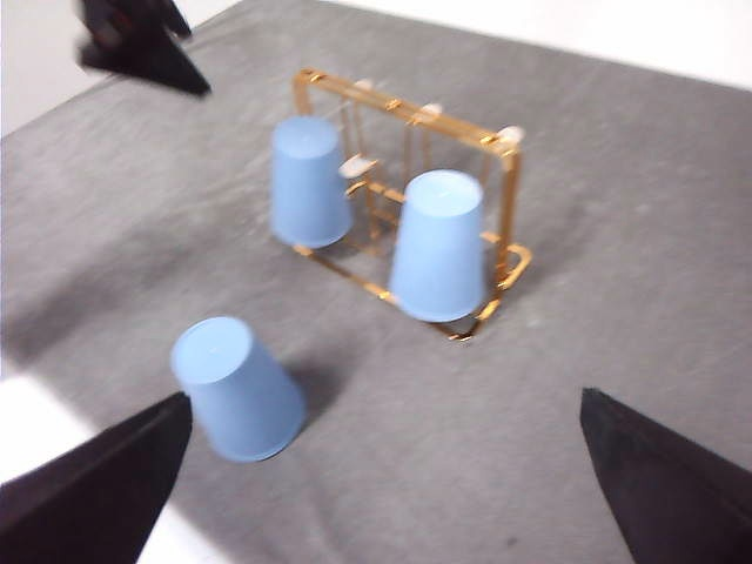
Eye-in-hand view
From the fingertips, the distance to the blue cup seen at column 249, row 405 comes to 29.1 cm.
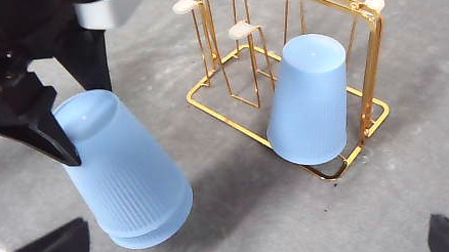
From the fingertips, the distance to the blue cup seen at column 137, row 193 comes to 25.6 cm.
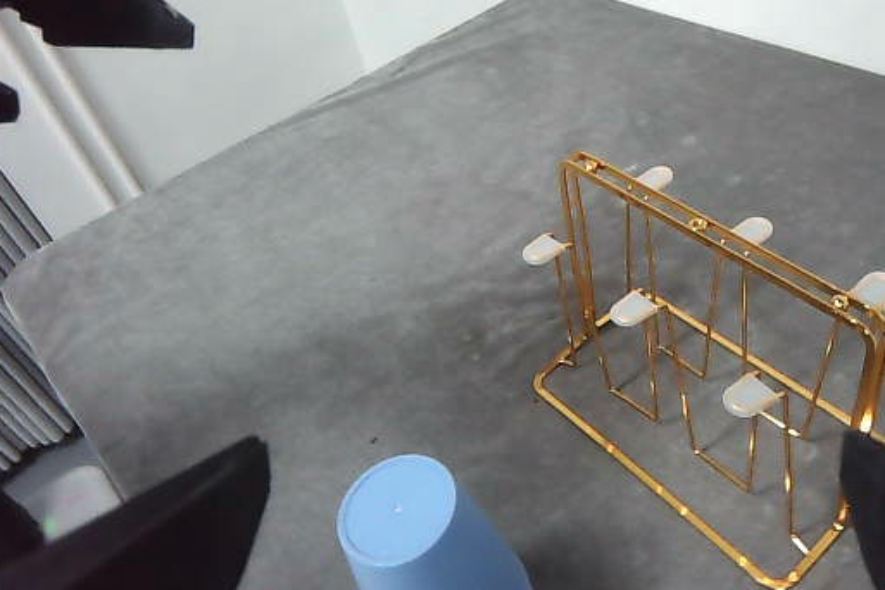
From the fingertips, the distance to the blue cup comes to 26.8 cm.
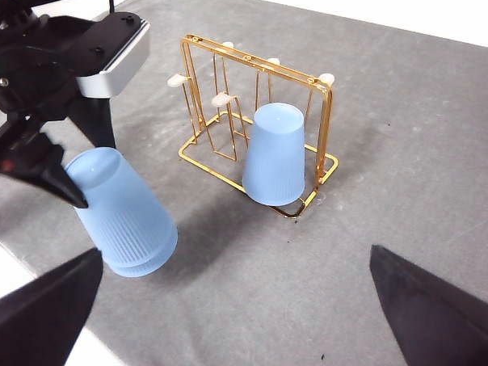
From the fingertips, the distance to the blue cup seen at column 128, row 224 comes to 24.3 cm.
